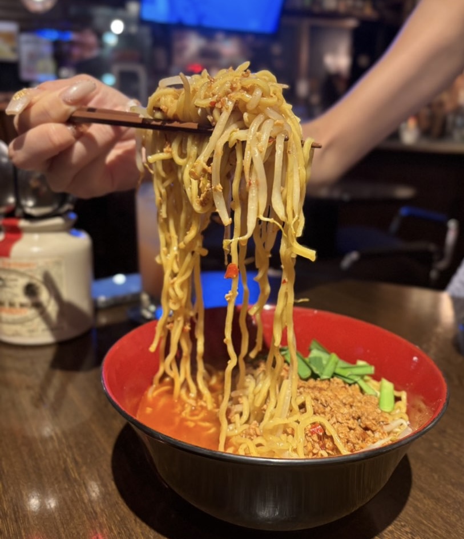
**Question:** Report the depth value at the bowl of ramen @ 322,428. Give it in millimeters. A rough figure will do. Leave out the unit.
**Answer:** 453

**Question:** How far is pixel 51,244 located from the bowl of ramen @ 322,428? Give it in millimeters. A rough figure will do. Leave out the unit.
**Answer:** 268

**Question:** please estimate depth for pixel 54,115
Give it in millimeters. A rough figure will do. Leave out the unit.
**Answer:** 536

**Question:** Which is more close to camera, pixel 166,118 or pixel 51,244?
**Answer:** pixel 166,118

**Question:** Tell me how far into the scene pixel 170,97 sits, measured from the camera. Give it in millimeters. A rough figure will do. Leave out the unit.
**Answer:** 475

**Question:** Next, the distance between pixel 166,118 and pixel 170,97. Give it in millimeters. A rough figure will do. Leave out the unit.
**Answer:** 13

